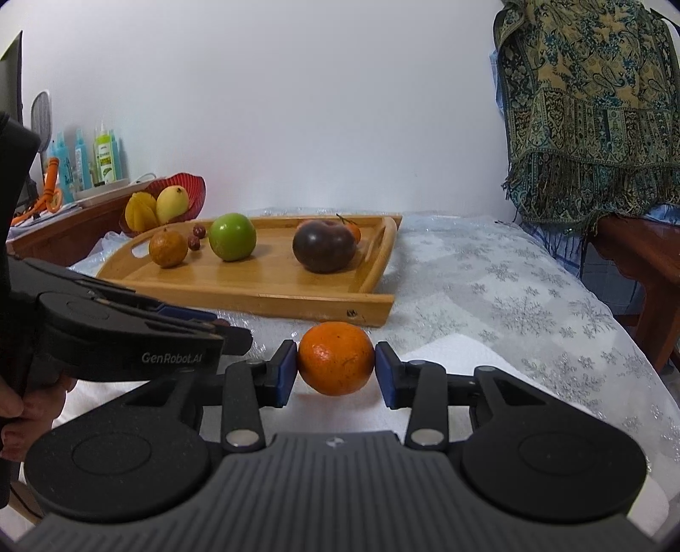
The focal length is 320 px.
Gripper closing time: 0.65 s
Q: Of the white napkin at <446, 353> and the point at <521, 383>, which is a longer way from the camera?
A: The white napkin at <446, 353>.
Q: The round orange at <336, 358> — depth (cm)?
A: Approx. 13.3 cm.
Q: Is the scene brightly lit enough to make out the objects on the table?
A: Yes, it is well lit
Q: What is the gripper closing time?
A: 0.65 s
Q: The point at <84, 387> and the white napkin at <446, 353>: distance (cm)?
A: Approx. 26.8 cm.
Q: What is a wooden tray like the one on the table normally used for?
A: Carrying or serving food
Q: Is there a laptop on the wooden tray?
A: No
